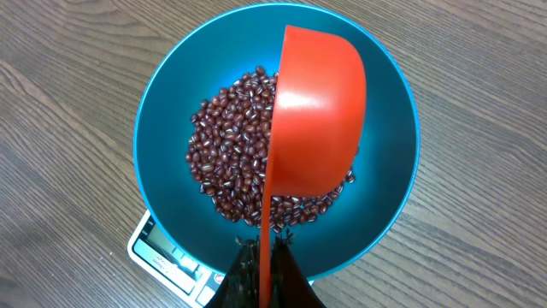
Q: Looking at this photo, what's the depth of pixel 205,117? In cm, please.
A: Around 21.4 cm.
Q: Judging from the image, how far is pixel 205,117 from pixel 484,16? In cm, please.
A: That's roughly 27.9 cm.
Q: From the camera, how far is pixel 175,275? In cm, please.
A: Estimated at 23.8 cm.
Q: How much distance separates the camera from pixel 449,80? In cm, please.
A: 25.6 cm.
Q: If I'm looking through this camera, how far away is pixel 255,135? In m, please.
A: It's roughly 0.206 m from the lens.
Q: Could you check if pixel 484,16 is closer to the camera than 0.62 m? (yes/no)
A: Yes.
